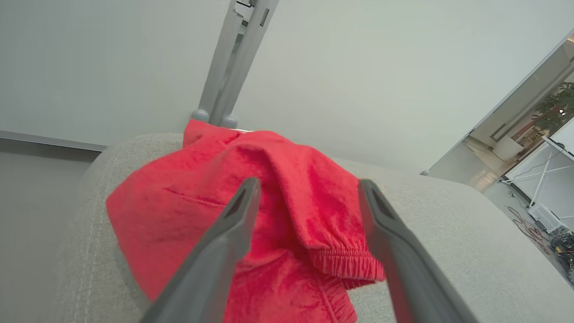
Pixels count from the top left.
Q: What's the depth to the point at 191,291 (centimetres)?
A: ~6.3 centimetres
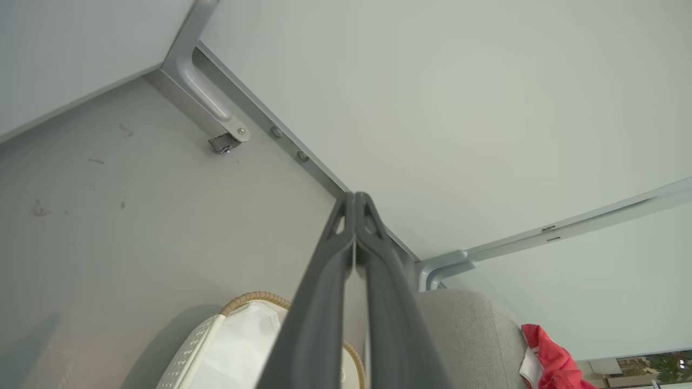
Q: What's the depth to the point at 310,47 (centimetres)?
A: ~54.3 centimetres
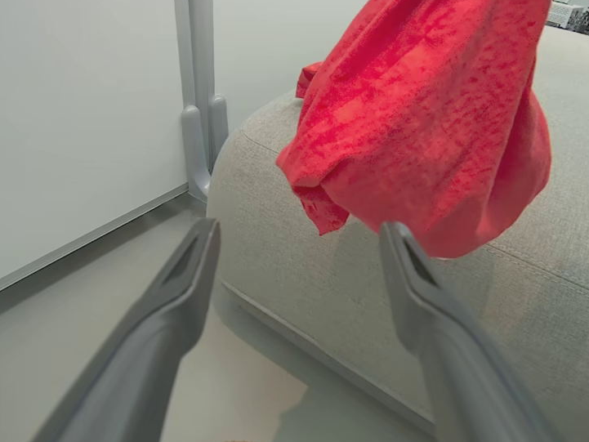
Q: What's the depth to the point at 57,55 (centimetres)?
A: ~49.7 centimetres
